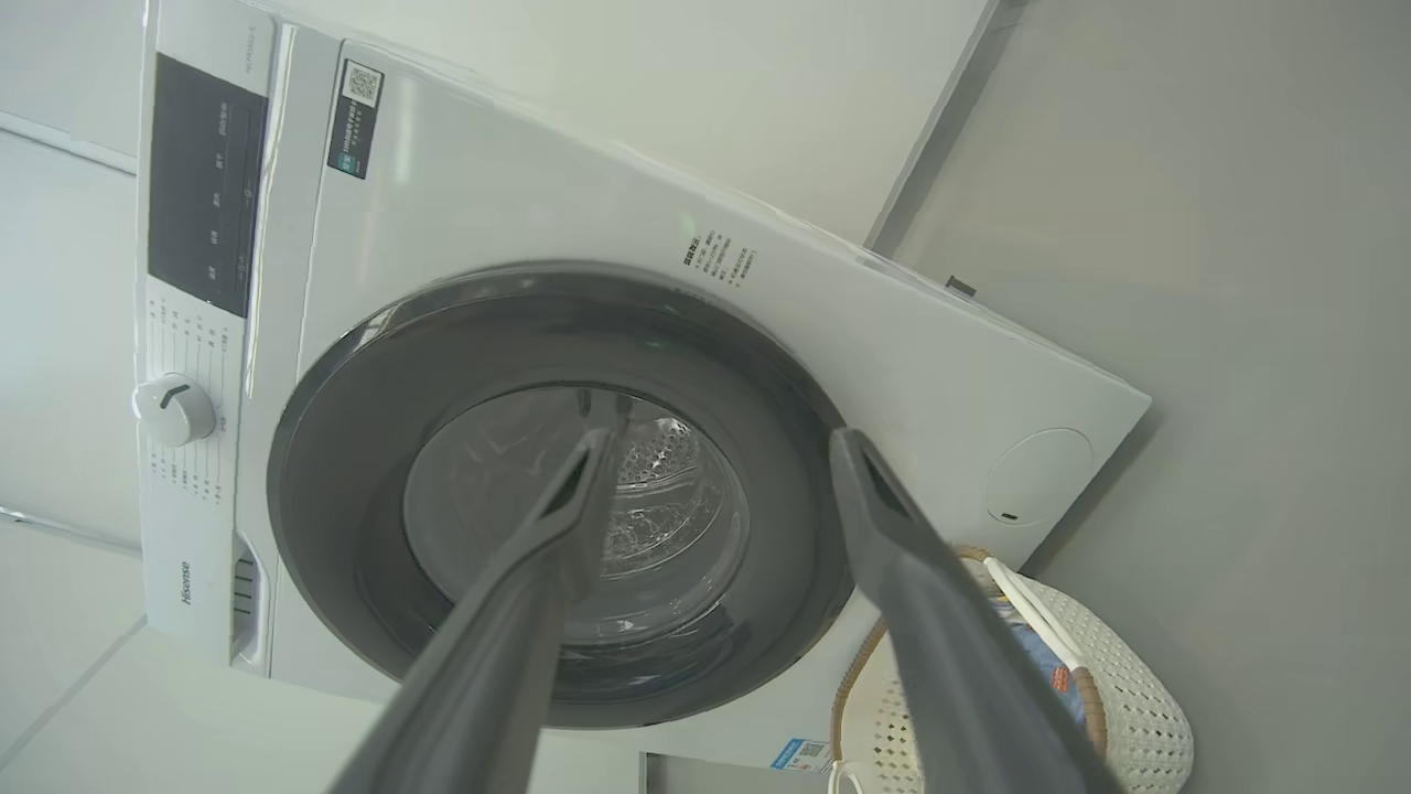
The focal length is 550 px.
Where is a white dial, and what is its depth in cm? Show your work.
Pixel: (173, 409)
Endpoints: (161, 376), (187, 443)
Span in the image = sqrt((187 - 161)^2 + (443 - 376)^2) = 72 px
Physical span: about 5.1 cm
Depth = focal length * physical span / span in the image = 550 * 5.1 / 72 = 39.0 cm
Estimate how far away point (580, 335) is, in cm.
34.6
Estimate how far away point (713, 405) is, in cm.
38.8
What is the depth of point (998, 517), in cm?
49.9
